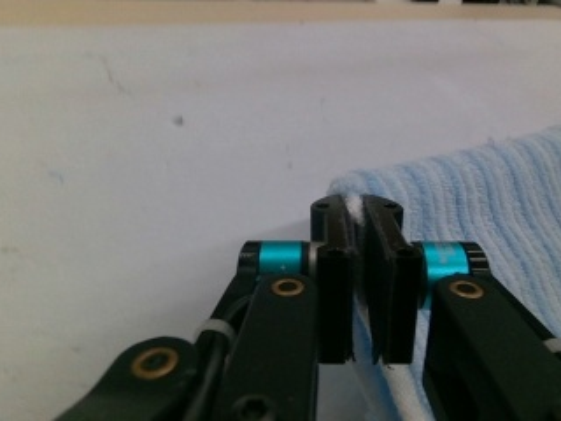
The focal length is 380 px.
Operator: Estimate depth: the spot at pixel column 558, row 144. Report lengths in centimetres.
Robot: 17
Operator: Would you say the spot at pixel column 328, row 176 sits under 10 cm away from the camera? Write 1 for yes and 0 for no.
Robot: 0
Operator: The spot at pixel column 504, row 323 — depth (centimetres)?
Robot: 6
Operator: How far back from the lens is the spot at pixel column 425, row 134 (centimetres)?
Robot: 22
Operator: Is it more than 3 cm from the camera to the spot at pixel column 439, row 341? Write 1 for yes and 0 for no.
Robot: 1
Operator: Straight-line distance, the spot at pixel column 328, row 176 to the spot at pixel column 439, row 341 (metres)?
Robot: 0.13
